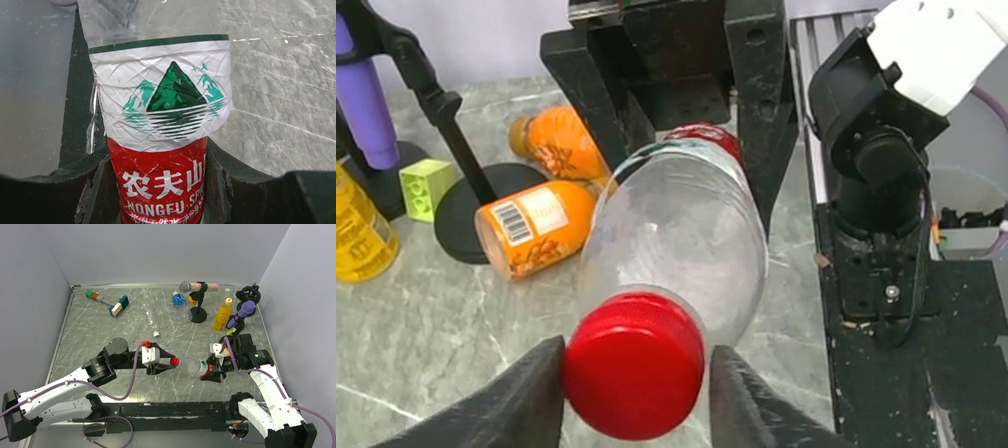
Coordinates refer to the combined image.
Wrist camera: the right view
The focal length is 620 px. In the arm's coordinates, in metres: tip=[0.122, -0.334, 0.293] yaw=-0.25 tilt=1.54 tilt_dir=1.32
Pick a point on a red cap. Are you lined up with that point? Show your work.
Red cap: pixel (635, 364)
Spot straight below the gripper: (638, 357)
Gap right in the image ~ 0.002 m
Gap up in the image ~ -0.010 m
Image right, in the arm's axes = (cos(yaw), sin(yaw)) = (cos(-0.25), sin(-0.25)) = (0.969, -0.247)
Image up, in the arm's axes = (-sin(yaw), cos(yaw)) = (0.247, 0.969)
Move = gap right * image right + gap up * image up = 0.002 * (0.969, -0.247) + (-0.010) * (0.247, 0.969) = (-0.001, -0.010) m
Goal = tip + move = (0.122, -0.334) + (-0.001, -0.010) = (0.121, -0.344) m
Length of the move = sqrt((-0.001)**2 + (-0.010)**2) = 0.010 m
Lined up (within 0.02 m)? 0.010 < 0.02, so yes
